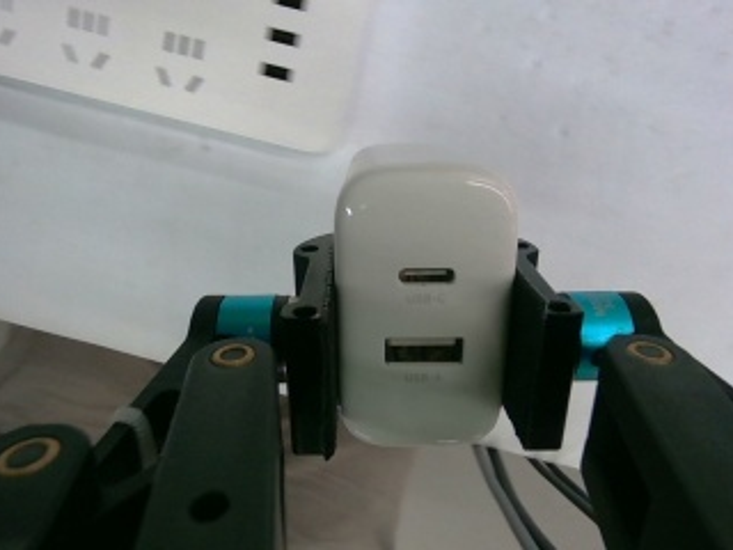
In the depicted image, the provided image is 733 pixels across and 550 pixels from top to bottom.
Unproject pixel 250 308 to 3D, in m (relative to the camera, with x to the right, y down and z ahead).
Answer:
(-0.021, 0.006, 0.090)

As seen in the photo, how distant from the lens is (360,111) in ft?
0.772

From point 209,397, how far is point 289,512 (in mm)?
418

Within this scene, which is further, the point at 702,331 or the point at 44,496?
the point at 702,331

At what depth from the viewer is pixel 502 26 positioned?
0.222m

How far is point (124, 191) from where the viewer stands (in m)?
0.253

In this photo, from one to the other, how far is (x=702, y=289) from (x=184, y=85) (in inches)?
10.23

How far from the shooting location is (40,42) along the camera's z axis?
209 mm

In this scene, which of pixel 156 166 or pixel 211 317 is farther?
pixel 156 166

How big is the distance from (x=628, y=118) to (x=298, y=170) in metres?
0.156

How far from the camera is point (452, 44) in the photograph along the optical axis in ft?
0.740

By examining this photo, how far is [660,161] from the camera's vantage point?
9.13 inches

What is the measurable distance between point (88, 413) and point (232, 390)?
44.1 cm

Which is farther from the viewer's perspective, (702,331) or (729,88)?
(702,331)

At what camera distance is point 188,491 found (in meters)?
0.050

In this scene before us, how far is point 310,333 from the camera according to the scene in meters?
0.081

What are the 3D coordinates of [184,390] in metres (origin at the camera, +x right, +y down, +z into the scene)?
(-0.024, 0.015, 0.066)

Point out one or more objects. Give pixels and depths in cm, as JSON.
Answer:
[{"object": "strip", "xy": [138, 58], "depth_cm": 20.8}, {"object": "white USB charger", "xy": [427, 218], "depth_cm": 9.1}]
